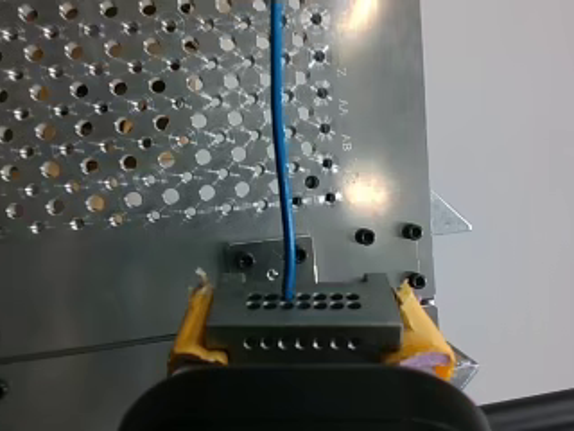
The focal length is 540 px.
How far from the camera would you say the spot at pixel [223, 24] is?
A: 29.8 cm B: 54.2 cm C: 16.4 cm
A

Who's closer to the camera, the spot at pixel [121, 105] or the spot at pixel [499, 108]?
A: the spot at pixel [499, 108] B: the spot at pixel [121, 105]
B

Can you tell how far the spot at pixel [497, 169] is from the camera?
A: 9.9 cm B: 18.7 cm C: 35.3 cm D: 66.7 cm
C

